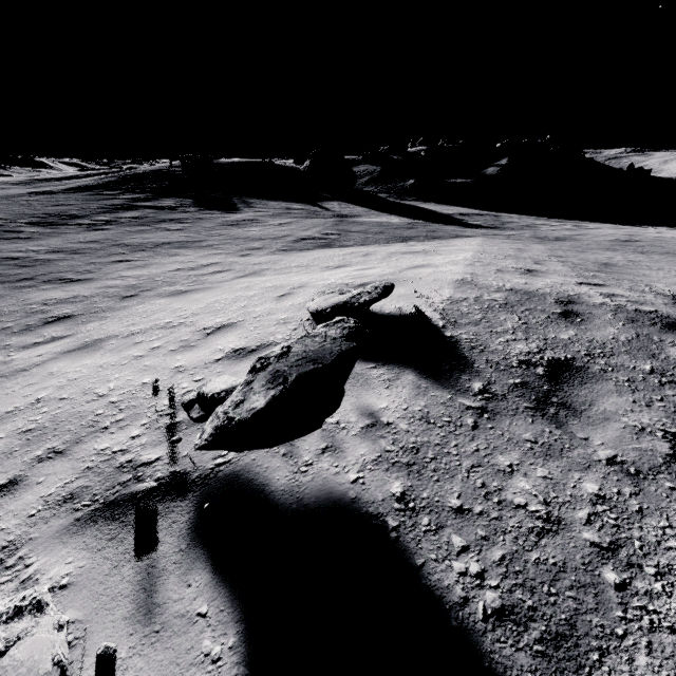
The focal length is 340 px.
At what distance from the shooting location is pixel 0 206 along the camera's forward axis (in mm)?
18109

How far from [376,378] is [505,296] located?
2.59 m

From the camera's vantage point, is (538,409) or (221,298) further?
(221,298)

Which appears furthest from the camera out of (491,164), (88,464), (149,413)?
(491,164)

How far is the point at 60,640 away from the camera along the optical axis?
4.95 feet

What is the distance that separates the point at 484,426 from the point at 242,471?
5.96 ft

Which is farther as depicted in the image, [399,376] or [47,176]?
[47,176]

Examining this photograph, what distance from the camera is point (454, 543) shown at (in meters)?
1.84

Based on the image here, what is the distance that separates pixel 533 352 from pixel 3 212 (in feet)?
77.6

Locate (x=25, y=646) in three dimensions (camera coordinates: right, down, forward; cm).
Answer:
(-136, 135, 147)

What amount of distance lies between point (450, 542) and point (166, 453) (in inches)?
84.5

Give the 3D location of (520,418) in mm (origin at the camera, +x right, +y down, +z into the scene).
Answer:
(1422, 631, 2639)

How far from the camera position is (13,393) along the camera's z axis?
4.06 m

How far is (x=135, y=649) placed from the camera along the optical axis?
154 cm

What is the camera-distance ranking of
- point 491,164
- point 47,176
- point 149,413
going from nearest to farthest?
point 149,413
point 47,176
point 491,164

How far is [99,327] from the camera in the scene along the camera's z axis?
5.98m

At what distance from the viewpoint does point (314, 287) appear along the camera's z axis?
593cm

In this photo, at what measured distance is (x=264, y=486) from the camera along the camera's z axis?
224 centimetres

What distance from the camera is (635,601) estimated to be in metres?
1.61

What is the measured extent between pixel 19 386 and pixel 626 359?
6.92 m

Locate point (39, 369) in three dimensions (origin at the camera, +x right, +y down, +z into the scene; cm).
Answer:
(-410, 43, 465)

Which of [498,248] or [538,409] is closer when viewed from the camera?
[538,409]

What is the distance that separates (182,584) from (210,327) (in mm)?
3659
